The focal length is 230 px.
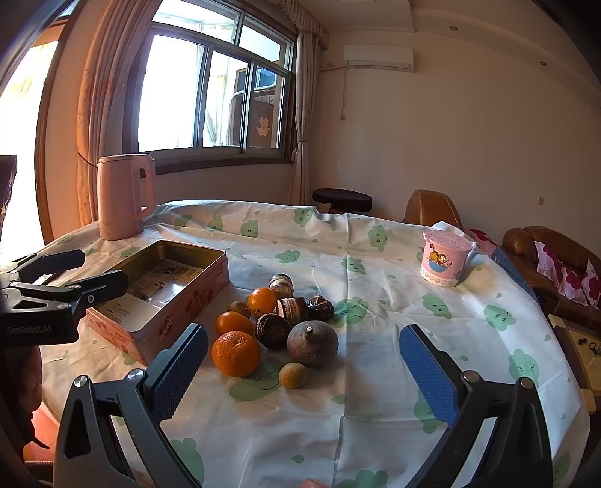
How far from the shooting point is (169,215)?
1.730 ft

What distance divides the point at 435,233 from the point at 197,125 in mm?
1609

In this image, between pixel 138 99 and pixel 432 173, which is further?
pixel 432 173

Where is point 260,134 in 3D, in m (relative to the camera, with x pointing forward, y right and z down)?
(2.016, -0.422, -1.226)

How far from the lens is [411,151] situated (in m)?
2.032

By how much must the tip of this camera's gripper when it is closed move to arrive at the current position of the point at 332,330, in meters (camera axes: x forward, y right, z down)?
(0.082, 0.027, 0.032)

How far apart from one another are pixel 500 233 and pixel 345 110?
2202mm

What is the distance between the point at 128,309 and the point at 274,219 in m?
0.358

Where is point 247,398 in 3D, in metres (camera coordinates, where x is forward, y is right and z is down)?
(0.170, -0.049, 0.121)

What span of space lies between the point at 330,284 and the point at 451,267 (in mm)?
224

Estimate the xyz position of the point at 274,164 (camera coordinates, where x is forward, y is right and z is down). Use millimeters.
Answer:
(2123, -279, -928)

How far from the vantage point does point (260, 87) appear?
1761 millimetres

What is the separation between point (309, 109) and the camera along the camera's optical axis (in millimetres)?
2075

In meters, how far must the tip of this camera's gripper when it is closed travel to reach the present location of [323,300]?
0.156

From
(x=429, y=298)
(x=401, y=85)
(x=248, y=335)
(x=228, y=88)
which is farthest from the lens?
(x=401, y=85)

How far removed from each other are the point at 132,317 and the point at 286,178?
2319 mm

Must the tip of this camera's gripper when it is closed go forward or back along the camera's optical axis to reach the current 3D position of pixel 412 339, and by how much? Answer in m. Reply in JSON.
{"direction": "back", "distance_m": 0.035}

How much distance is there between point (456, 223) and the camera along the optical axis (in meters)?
1.111

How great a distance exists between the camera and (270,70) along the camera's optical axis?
5.509 feet

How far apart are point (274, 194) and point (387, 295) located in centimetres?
208.5

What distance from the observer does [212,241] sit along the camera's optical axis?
46.3 centimetres

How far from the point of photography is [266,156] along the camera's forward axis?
201.7cm

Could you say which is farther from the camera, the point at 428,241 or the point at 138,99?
the point at 138,99

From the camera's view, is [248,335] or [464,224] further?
[464,224]

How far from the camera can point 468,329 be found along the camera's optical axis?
10.23 inches

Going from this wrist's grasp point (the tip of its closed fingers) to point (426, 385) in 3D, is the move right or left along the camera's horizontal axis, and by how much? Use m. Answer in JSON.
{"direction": "right", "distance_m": 0.049}

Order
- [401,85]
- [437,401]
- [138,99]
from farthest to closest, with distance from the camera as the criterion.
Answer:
[401,85] → [138,99] → [437,401]
